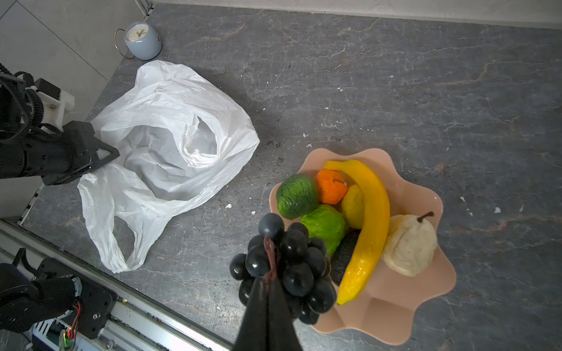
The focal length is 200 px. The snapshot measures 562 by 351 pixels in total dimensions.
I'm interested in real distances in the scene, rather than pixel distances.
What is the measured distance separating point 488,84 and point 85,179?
0.747 m

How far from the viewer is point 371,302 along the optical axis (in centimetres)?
28.3

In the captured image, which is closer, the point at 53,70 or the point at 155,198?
the point at 155,198

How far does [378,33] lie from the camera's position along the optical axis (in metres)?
0.460

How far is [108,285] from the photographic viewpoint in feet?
1.263

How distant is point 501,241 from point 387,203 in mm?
226

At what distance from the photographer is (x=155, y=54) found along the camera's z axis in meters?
0.556

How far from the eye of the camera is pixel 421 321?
0.953 ft

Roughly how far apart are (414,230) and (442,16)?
50.6cm

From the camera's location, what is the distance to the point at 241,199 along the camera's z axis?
1.289 feet

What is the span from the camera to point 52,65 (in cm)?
51.5

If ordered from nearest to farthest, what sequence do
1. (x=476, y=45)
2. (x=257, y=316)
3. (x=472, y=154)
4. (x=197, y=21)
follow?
(x=257, y=316)
(x=472, y=154)
(x=476, y=45)
(x=197, y=21)

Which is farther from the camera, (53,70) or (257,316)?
(53,70)

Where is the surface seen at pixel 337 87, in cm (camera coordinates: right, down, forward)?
(14.9, -18.1, 43.5)

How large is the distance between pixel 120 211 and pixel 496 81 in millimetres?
749

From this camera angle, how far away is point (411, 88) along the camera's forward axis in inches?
15.92

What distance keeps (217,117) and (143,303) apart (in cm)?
34.6

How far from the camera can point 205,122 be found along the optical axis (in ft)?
1.121

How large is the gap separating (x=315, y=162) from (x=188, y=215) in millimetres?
269

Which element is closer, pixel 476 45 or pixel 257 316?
pixel 257 316

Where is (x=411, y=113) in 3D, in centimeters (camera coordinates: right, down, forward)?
(28.0, -11.4, 38.8)

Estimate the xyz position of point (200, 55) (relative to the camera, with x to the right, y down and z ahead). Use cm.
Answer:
(-19.0, -30.9, 53.9)

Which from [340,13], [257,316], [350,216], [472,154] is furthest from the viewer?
[340,13]
